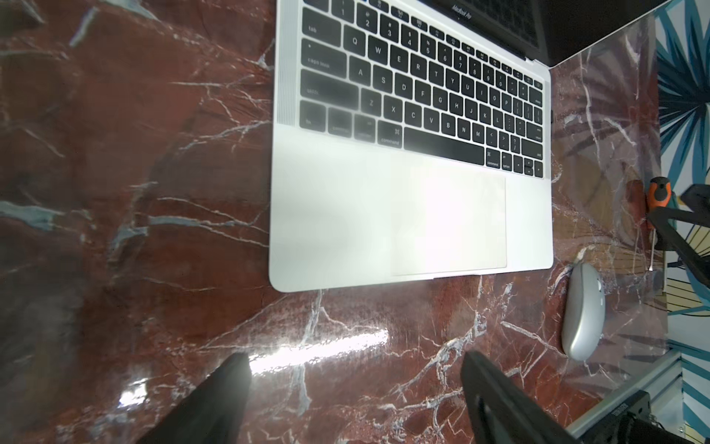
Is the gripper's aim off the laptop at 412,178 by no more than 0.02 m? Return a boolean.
False
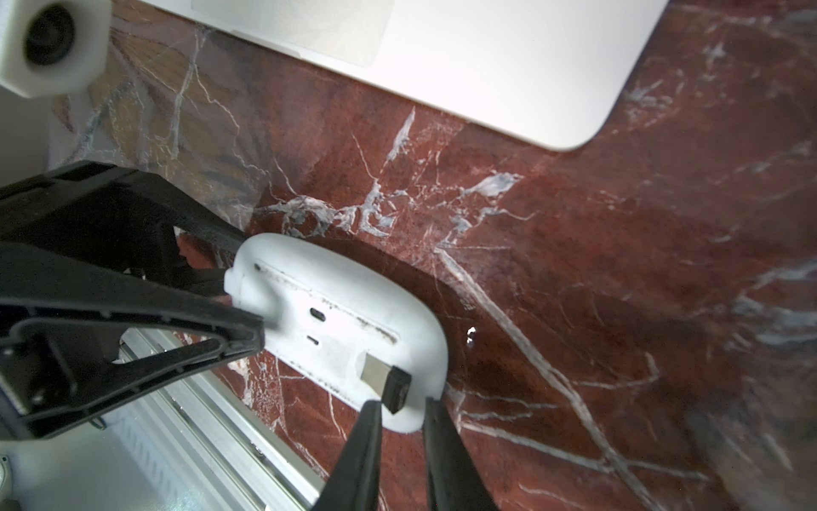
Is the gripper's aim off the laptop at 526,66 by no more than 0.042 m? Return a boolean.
False
